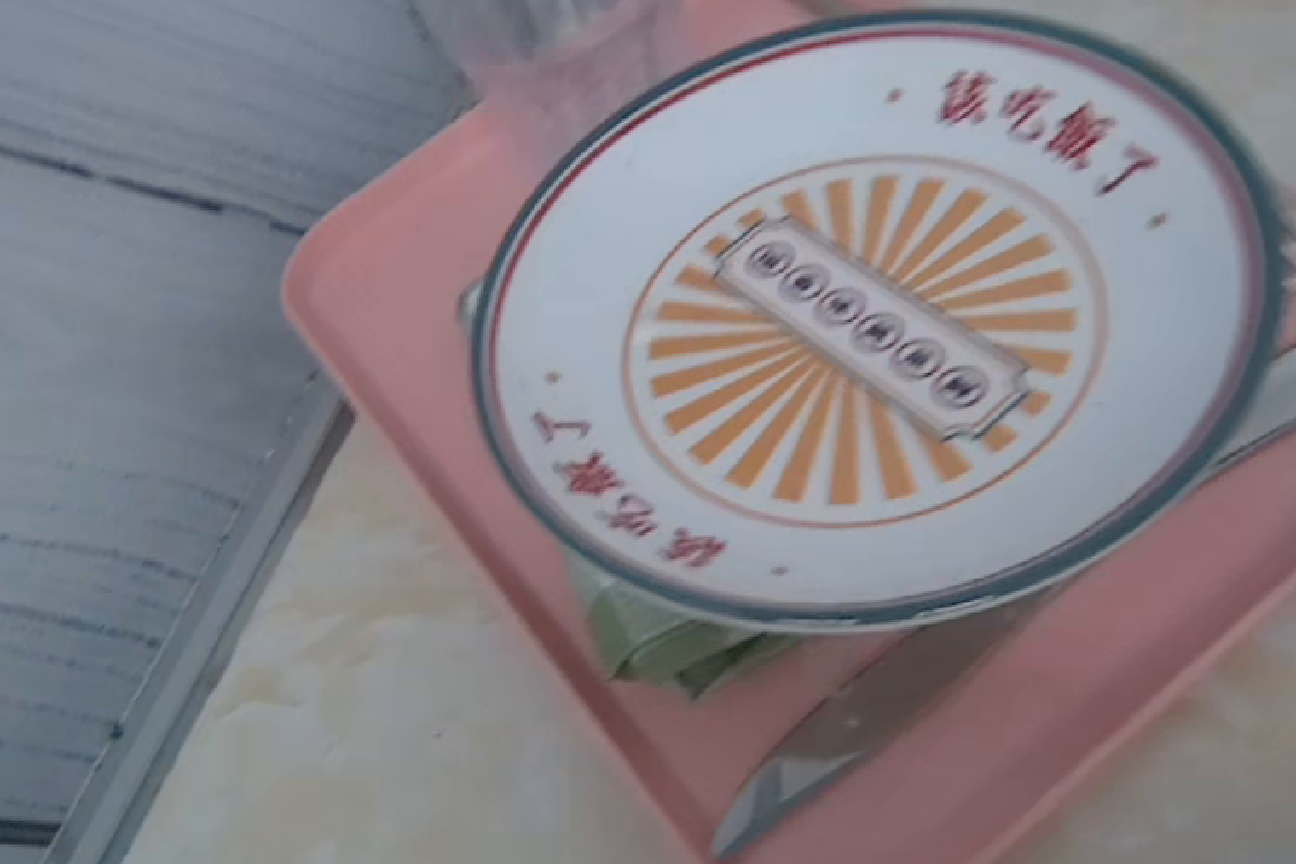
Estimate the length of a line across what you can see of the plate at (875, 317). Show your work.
Physical size ≈ 18.6 cm
Opposite edges: (475, 350), (1280, 293)
Size in pixels = √((1280 − 475)² + (350 − 293)²) = 807 px
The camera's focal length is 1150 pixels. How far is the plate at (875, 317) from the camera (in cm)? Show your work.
Depth = focal length × physical size / size in pixels = 1150 × 18.6 / 807 = 26.5 cm
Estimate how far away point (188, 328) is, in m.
0.395
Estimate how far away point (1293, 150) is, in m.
0.315
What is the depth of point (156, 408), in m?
0.387
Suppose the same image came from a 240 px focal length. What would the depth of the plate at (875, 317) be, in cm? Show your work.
Depth = focal length × physical size / size in pixels = 240 × 18.6 / 807 = 5.5 cm
